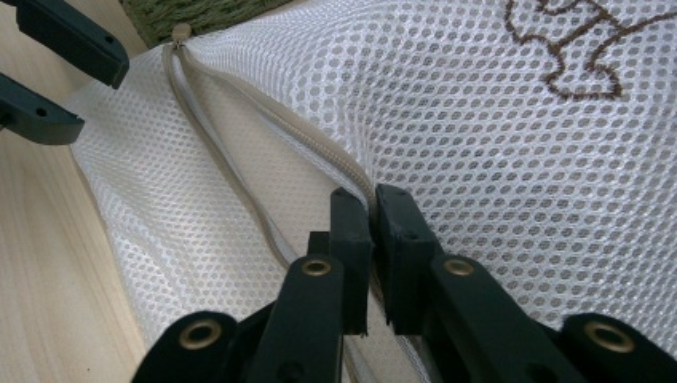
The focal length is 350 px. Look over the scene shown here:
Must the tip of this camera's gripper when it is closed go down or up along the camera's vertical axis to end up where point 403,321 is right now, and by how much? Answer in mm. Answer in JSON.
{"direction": "down", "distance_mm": 23}

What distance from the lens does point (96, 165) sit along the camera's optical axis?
193mm

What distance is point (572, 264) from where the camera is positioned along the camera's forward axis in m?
0.144

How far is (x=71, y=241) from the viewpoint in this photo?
0.179 m

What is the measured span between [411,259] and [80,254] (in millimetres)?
179

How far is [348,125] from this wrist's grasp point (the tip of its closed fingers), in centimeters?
4.3

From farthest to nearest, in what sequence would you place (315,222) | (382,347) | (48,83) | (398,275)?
1. (48,83)
2. (315,222)
3. (382,347)
4. (398,275)

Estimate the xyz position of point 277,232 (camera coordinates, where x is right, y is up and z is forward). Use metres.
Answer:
(-0.031, -0.021, 0.179)

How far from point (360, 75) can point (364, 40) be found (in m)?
0.018

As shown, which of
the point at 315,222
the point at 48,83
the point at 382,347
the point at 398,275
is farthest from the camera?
the point at 48,83

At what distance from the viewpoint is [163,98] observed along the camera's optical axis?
205 mm

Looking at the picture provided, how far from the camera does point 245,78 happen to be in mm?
164

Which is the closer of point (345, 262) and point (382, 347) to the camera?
point (345, 262)

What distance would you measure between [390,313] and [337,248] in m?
0.020

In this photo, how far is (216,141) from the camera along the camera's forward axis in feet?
0.659

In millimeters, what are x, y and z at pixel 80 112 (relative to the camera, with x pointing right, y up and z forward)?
(-154, 47, 206)

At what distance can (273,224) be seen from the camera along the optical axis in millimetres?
180

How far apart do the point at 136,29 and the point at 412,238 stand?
0.858 feet

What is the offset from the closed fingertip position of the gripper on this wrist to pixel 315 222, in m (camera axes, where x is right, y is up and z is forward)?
(-0.020, -0.009, 0.054)

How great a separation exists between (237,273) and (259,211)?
3.4cm

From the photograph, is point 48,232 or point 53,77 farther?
point 53,77

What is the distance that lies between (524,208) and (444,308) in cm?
11.4

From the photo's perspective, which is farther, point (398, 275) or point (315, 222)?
point (315, 222)

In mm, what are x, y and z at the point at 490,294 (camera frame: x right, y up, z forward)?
(28, -19, 63)

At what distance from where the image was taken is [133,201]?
182 mm

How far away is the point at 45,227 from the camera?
7.16 inches

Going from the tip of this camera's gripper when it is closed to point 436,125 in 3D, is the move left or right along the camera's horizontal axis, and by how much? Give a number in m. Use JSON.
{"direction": "right", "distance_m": 0.041}
